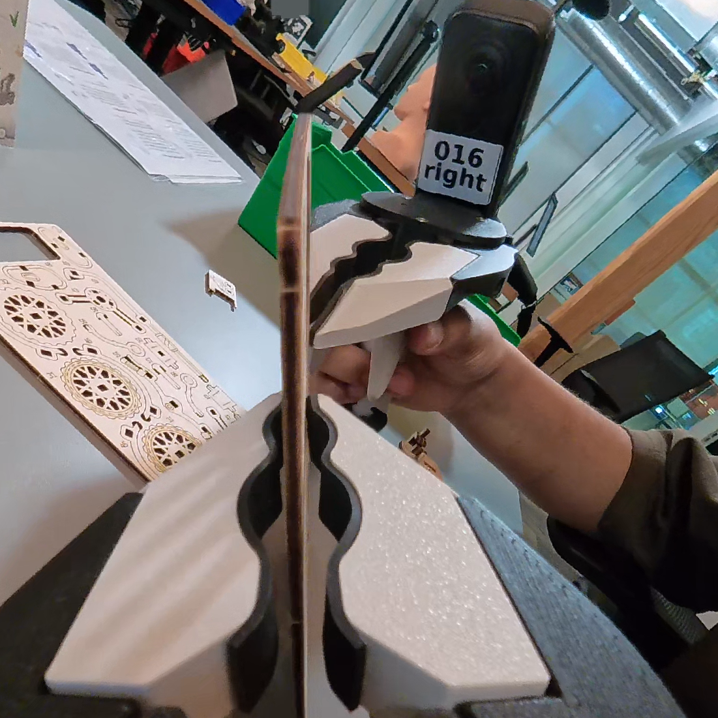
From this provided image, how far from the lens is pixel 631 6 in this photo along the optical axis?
5.406m

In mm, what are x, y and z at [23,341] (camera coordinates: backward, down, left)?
(-196, -5, 132)

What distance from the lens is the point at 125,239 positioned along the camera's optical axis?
0.324m

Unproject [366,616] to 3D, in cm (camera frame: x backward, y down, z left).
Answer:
(-6.8, 3.6, -0.1)

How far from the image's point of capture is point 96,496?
0.551 feet

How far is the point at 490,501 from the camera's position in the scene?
44.4 centimetres

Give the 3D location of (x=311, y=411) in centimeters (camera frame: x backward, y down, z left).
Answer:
(-12.2, 1.4, 1.2)

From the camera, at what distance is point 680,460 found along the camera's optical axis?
372mm

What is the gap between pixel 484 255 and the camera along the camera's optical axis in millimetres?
243

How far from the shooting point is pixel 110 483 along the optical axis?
17.6cm

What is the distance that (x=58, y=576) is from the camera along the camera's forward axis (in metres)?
0.070

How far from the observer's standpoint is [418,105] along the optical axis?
5.796ft
